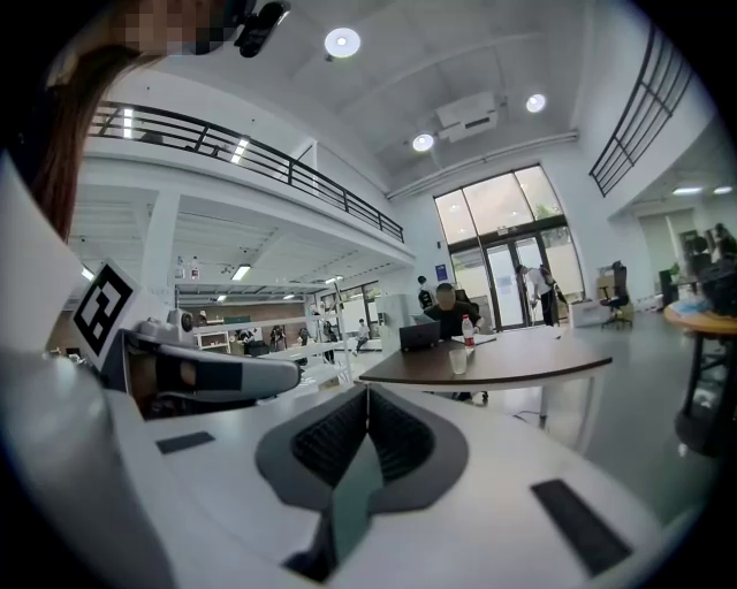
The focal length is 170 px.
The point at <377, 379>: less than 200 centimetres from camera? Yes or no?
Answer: yes
